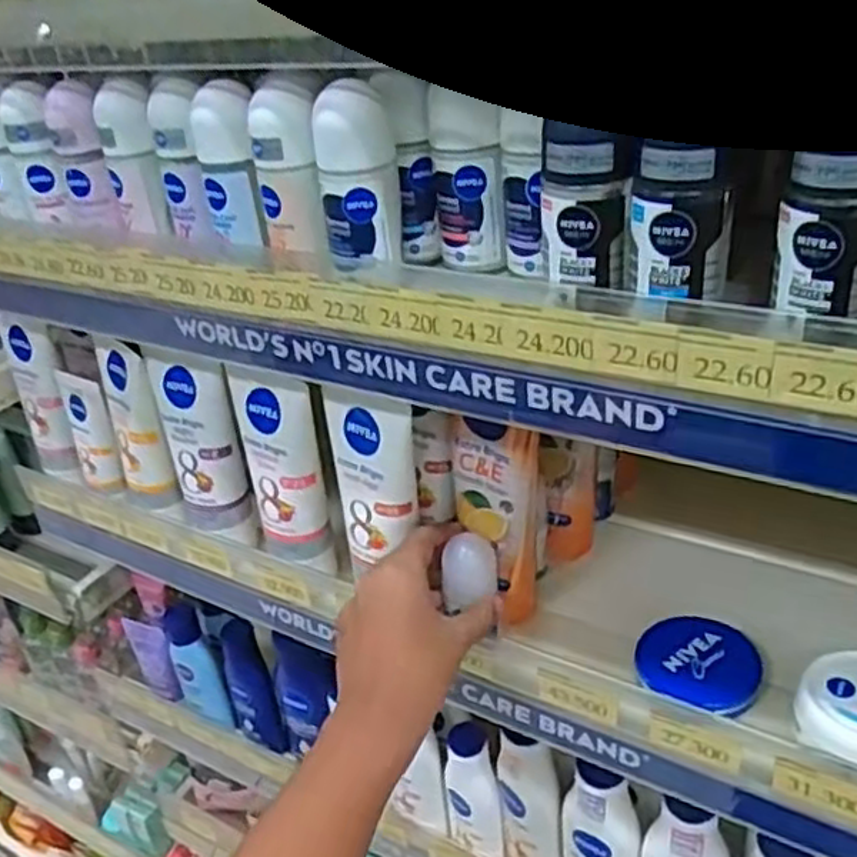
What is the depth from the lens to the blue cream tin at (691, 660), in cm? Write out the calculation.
Edge pixels: (634, 666), (764, 666)
Physical span parallel to the image plane ~ 8.2 cm
Span in the image = 764 - 634 = 130 px
Focal length ~ 860 px
Distance from the camera = focal length * physical span / span in the image = 860 * 8.2 / 130 = 54.2 cm
